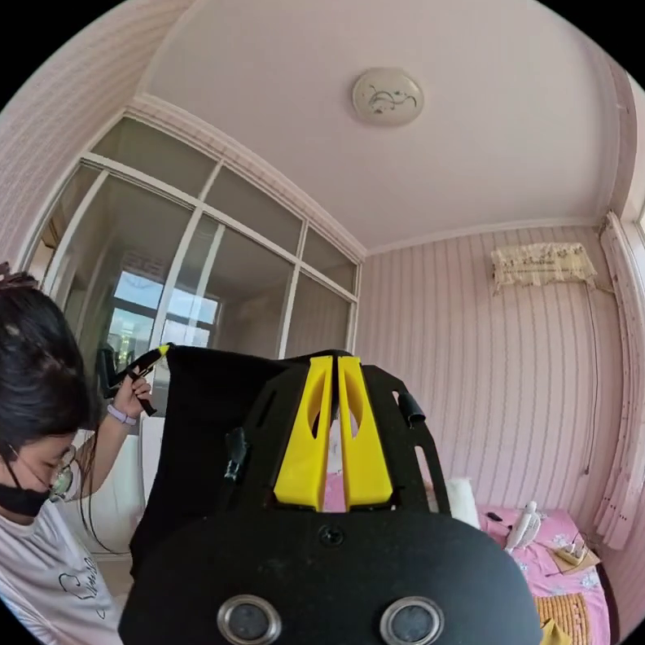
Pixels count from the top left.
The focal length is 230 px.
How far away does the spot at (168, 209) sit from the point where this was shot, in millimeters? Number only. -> 1299
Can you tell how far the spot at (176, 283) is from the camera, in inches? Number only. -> 54.4
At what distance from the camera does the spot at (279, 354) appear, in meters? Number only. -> 1.927
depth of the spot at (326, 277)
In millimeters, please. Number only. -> 2436
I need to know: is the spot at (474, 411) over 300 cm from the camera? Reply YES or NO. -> NO
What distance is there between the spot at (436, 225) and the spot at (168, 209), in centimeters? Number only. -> 249.2
